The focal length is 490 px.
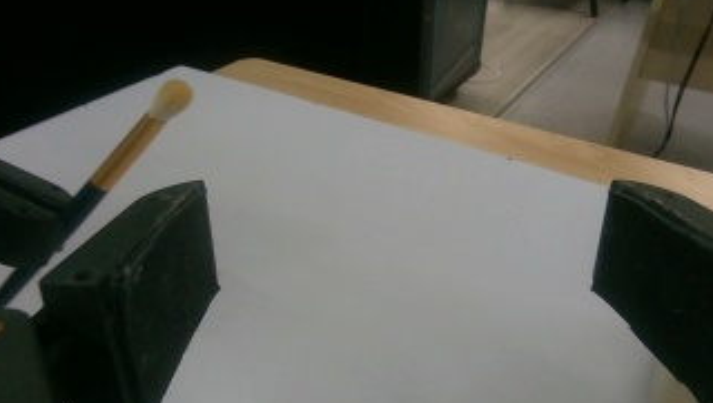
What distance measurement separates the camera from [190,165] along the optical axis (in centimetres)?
40.3

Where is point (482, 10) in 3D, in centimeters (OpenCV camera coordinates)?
(52.6, -79.7, 202.6)

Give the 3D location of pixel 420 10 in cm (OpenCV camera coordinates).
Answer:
(19.4, -57.9, 148.0)

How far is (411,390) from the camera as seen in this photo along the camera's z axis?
0.764 ft

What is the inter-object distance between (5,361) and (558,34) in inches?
121.65

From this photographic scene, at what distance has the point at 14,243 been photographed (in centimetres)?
16.7

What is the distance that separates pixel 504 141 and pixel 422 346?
0.873ft

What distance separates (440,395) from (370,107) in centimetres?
34.7

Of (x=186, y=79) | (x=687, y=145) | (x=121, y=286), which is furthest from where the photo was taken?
(x=687, y=145)

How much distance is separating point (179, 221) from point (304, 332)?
0.19m

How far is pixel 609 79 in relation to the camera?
2208 millimetres

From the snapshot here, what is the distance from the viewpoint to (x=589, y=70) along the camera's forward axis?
2.30m

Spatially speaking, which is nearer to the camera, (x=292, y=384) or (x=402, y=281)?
(x=292, y=384)

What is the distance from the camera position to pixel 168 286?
0.08 m

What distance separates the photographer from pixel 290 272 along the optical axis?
0.987 ft

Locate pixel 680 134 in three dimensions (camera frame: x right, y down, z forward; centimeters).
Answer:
(122.5, -25.2, 179.0)

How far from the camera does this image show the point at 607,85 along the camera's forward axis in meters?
2.15

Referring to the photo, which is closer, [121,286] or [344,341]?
[121,286]

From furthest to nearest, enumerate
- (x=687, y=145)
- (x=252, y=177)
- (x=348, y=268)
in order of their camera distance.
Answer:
(x=687, y=145), (x=252, y=177), (x=348, y=268)

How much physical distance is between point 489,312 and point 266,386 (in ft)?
0.42

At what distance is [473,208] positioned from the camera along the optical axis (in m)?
0.35

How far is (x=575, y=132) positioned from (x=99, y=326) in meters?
1.98

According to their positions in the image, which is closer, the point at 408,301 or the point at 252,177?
the point at 408,301
